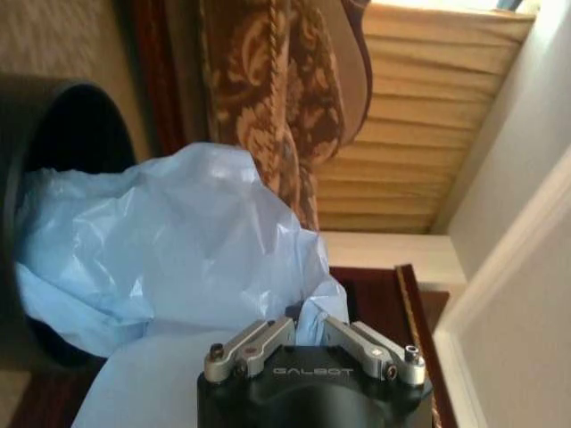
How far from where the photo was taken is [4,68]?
0.47 m

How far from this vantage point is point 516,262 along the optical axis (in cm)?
238.7

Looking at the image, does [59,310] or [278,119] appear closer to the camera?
[59,310]

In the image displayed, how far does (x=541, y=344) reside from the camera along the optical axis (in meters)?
2.19

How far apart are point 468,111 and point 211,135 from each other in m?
2.58

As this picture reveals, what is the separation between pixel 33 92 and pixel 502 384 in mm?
3305

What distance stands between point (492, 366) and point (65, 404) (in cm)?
319.0

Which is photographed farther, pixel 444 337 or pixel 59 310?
pixel 444 337

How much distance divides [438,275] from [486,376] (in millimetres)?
854

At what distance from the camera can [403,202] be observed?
3.19 meters

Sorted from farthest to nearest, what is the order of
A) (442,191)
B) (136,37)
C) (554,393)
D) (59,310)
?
(442,191) > (554,393) > (136,37) > (59,310)

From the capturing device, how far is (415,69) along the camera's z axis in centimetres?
234.9

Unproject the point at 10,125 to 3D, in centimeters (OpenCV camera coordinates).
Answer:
(-20.7, -5.2, 21.4)

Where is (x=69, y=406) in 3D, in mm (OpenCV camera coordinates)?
(-404, 257, 528)

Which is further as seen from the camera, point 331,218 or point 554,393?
point 331,218

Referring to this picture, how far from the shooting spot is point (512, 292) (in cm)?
243.6

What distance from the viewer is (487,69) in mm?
2363

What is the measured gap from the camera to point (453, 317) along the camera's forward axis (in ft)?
9.83

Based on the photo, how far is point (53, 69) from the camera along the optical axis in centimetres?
56.2

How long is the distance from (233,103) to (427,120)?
2363 millimetres

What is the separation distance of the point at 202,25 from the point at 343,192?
2608mm

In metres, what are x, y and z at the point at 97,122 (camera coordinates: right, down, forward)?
(-0.226, -0.085, 0.340)

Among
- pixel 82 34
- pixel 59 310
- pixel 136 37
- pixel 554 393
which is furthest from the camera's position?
pixel 554 393
